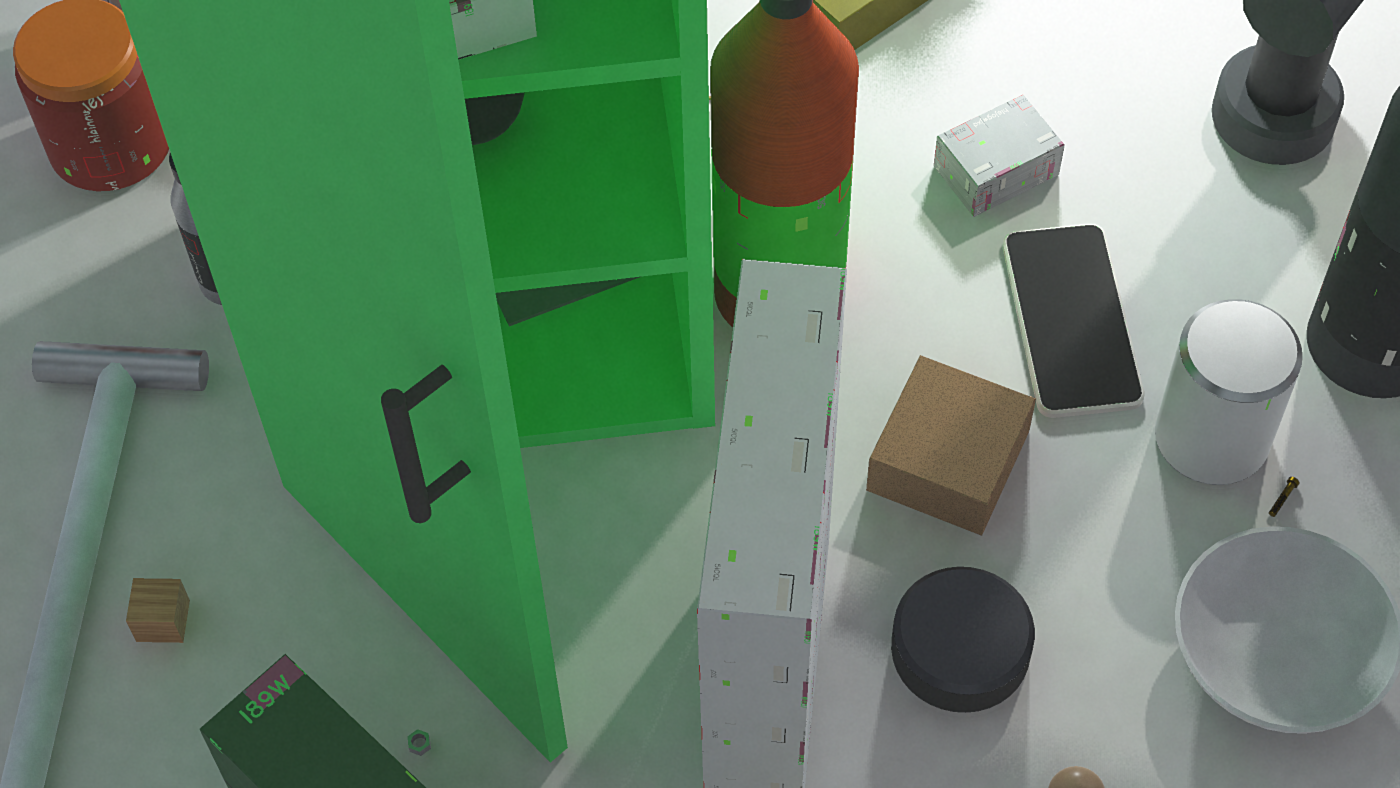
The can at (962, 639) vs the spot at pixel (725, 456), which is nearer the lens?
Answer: The spot at pixel (725, 456)
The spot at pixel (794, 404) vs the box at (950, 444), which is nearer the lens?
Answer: The spot at pixel (794, 404)
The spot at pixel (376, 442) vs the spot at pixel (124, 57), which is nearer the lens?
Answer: The spot at pixel (376, 442)
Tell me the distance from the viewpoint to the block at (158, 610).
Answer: 4.8ft
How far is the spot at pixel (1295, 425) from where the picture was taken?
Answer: 5.1ft
